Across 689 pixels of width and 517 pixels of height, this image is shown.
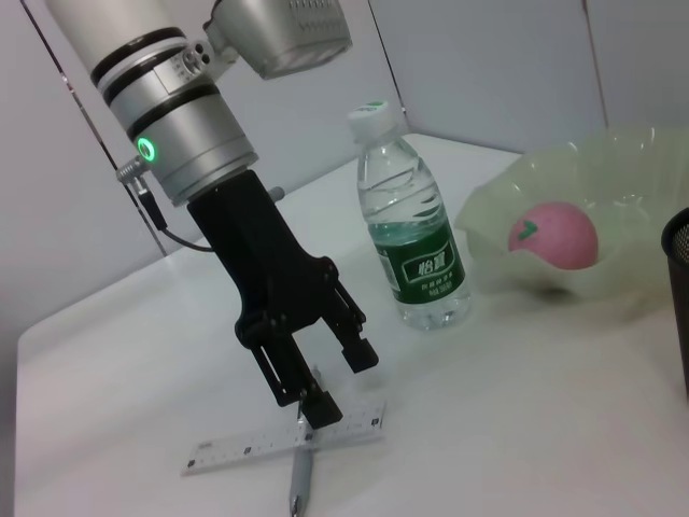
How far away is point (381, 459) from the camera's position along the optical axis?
415 mm

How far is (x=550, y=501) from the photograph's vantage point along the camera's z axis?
347 mm

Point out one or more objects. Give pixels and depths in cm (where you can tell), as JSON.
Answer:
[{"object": "silver pen", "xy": [303, 474], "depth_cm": 41.8}, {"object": "pink peach", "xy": [554, 236], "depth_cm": 47.5}, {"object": "bottle", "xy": [415, 231], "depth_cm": 47.2}, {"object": "clear ruler", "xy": [282, 439]}, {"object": "pale green fruit plate", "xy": [635, 162], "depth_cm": 56.2}]

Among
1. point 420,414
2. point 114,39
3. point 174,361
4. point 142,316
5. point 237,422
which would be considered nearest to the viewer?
point 114,39

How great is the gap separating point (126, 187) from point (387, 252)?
1.574ft

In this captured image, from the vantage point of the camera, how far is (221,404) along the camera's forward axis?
530 millimetres

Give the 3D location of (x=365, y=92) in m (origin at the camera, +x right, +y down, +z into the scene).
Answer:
(0.020, -0.243, 0.946)

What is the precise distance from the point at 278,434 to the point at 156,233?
1.572ft

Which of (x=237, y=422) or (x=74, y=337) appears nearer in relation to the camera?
(x=237, y=422)

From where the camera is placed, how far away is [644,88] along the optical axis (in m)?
0.560

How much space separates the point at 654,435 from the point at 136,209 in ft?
2.246

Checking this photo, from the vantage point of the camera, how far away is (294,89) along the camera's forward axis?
89.9cm

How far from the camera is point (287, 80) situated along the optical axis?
89.1 centimetres

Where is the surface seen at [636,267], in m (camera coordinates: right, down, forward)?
(0.189, 0.005, 0.437)

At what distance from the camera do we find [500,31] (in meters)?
0.691

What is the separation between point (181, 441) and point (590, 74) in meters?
0.480

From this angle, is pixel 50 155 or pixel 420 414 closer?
pixel 420 414

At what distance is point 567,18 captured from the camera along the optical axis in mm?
598
